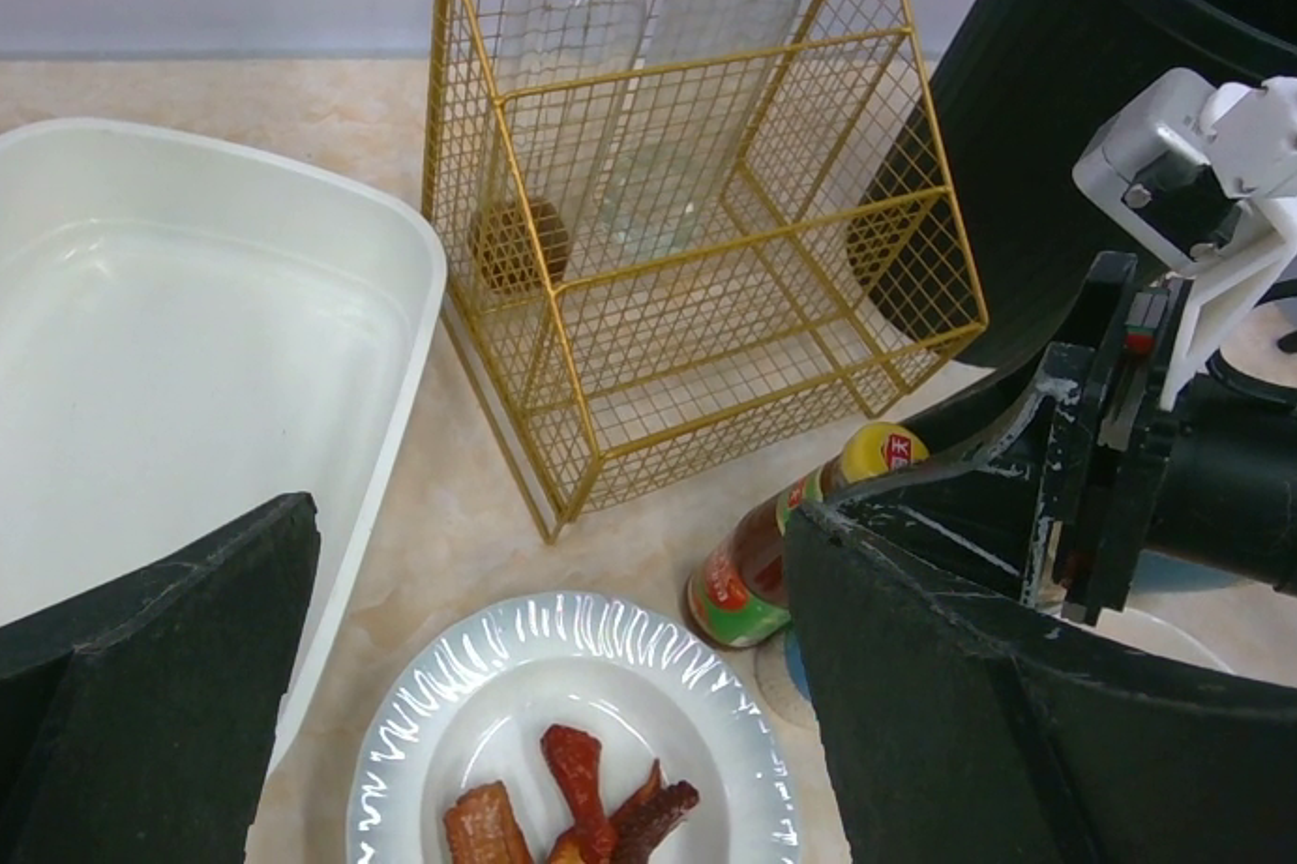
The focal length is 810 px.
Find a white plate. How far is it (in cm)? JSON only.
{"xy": [576, 658], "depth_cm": 41.0}
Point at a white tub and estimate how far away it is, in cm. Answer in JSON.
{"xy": [117, 353], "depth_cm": 48.2}
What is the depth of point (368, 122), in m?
0.62
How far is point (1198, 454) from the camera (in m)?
0.22
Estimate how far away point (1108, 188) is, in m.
0.21
